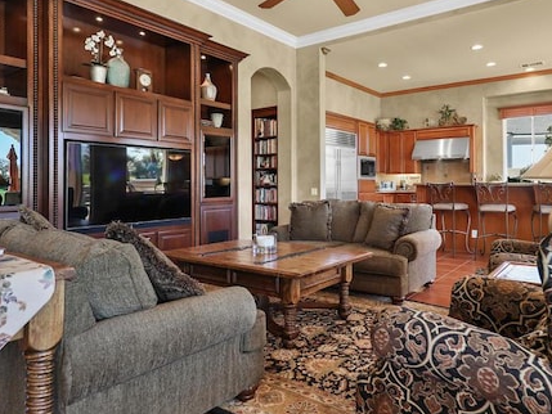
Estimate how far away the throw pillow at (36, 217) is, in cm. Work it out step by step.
Endpoints: (18, 210), (55, 228)
Physical span ~ 20.7 cm
Span in the image = sqrt((55 - 18)**2 + (228 - 210)**2) = 41 px
Focal length ~ 410 px
Depth = focal length * physical span / span in the image = 410 * 20.7 / 41 = 207.0 cm
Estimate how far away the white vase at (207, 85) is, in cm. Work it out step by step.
Endpoints: (207, 73), (209, 100)
Physical span ~ 32.7 cm
Span in the image = sqrt((209 - 207)**2 + (100 - 73)**2) = 27 px
Depth = focal length * physical span / span in the image = 410 * 32.7 / 27 = 496.6 cm
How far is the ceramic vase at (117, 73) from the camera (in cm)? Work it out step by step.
Endpoints: (119, 55), (119, 87)
Physical span ~ 29.4 cm
Span in the image = 87 - 55 = 32 px
Depth = focal length * physical span / span in the image = 410 * 29.4 / 32 = 376.7 cm
